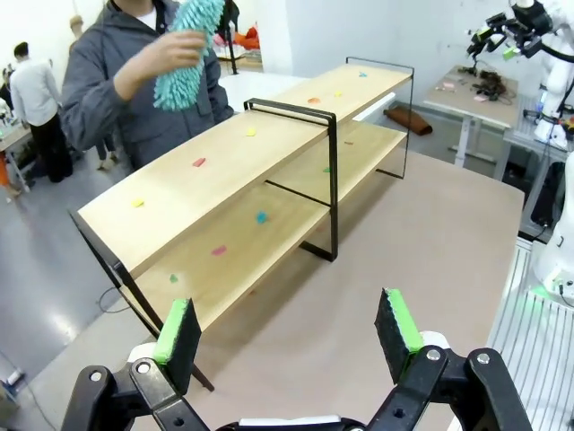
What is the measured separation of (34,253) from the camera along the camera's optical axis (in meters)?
2.09

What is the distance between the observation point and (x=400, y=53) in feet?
10.30

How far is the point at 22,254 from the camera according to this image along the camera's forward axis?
82.13 inches

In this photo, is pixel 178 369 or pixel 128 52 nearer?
pixel 178 369

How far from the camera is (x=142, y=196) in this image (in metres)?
0.43

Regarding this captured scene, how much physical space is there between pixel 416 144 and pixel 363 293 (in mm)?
2554

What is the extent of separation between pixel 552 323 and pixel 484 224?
0.37 meters

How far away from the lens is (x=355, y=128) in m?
0.92

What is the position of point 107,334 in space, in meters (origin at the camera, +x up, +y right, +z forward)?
(-0.644, -1.032, 1.571)

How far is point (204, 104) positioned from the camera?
3.252ft

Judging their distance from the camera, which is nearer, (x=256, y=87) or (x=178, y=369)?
(x=178, y=369)

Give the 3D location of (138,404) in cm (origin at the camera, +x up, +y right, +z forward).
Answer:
(-5.8, -4.8, 8.4)

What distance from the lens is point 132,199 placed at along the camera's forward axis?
0.43m

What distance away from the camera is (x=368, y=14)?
259.0cm

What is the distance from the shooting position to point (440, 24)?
8.736 feet

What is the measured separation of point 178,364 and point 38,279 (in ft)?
8.39

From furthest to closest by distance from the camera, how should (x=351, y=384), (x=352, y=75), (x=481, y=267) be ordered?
1. (x=352, y=75)
2. (x=481, y=267)
3. (x=351, y=384)

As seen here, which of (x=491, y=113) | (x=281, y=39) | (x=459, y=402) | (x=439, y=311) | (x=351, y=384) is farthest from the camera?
(x=281, y=39)

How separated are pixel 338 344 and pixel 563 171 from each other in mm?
2319

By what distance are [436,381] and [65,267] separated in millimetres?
2520

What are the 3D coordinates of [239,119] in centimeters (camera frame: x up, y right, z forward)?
(19.1, -9.4, 59.4)

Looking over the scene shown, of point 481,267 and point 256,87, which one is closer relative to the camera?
point 481,267

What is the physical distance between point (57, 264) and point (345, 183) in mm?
2274
